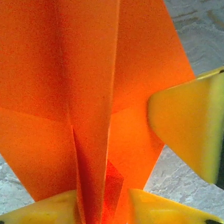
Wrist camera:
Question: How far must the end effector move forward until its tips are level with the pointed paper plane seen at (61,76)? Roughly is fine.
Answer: 2 centimetres from the fingertips.

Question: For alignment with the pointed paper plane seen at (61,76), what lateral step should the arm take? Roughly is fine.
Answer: Best guess: 2 centimetres left.

